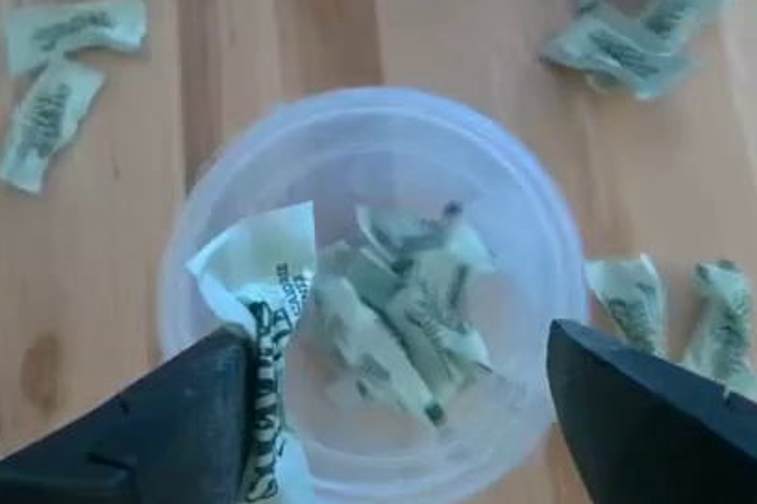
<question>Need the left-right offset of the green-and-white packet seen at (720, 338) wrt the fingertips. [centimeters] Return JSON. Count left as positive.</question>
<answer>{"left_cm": -11.8}</answer>
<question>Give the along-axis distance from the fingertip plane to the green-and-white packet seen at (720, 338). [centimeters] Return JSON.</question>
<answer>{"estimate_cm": 9.0}</answer>
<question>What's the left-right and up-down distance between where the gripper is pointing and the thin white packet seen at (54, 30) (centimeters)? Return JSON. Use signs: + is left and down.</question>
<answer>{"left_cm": 14.7, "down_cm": -4.9}</answer>
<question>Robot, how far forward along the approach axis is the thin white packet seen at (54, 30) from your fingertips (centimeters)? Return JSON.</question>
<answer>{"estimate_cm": 18.7}</answer>
